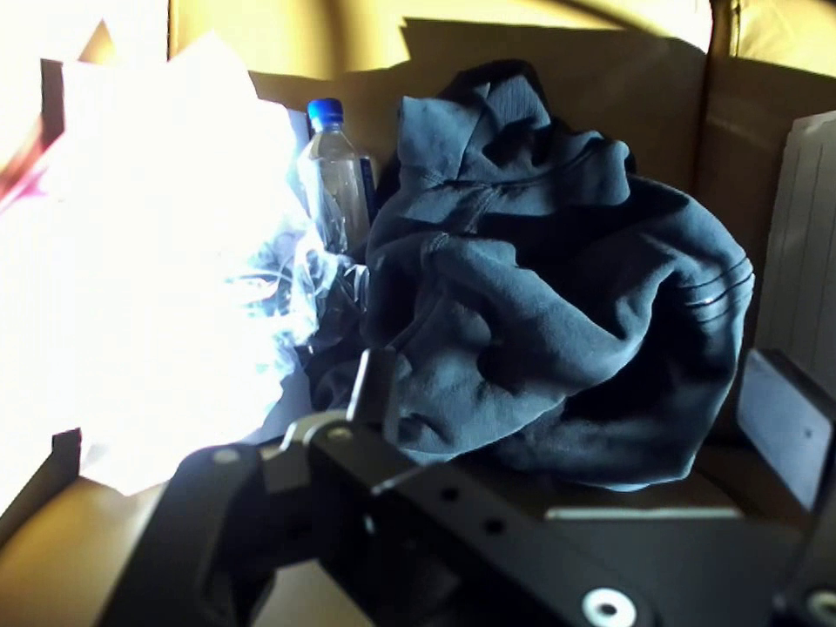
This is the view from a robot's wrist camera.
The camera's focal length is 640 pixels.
> Is the jersey @ column 521, row 323 small enough across to fit a 22 inches opening?
Yes
> How far away from the viewer does the blue-capped bottle @ column 342, row 173 sit? Use a full sentence.
The blue-capped bottle @ column 342, row 173 is at a depth of 24.1 inches.
> Depth of the jersey @ column 521, row 323 from the viewer? Use a full sentence.
Relative to the camera, the jersey @ column 521, row 323 sits at a depth of 18.8 inches.
